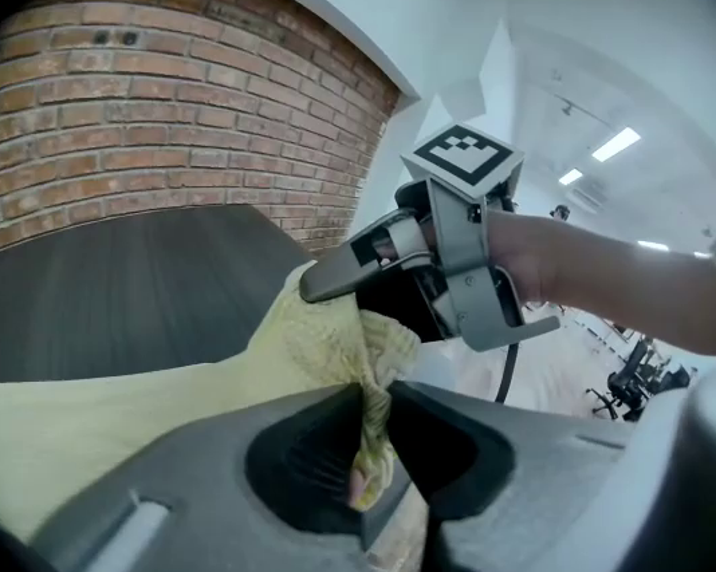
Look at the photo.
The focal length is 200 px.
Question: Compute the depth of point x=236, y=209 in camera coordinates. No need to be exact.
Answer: 23 in

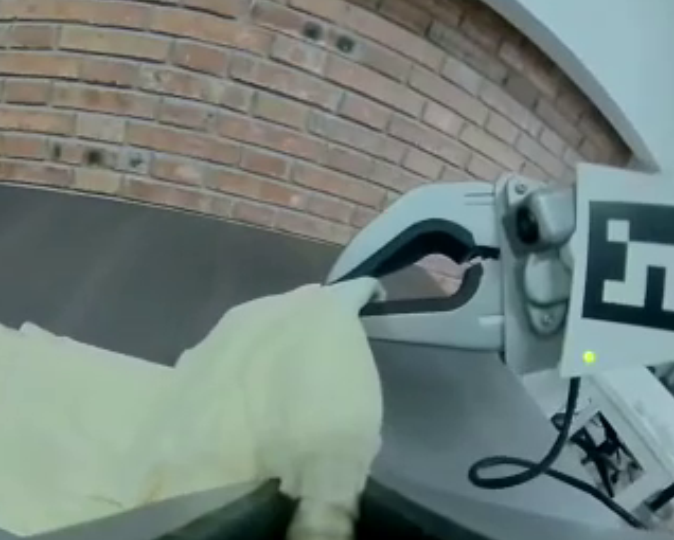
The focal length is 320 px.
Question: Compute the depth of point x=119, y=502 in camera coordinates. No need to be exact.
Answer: 7 in

